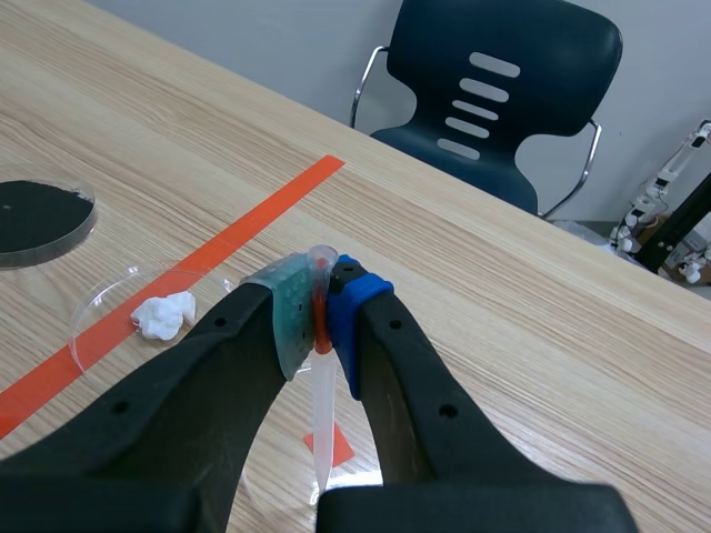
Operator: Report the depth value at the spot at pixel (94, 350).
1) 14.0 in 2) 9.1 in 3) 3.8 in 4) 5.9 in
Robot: 2
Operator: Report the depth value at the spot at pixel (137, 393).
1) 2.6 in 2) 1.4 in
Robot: 1
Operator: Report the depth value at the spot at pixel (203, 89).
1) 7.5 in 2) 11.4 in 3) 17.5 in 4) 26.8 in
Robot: 3
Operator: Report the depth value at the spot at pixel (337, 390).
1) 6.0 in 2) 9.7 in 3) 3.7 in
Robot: 2
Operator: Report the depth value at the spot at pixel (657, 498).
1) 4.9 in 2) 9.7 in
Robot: 2
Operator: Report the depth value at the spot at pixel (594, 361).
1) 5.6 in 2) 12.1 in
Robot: 2
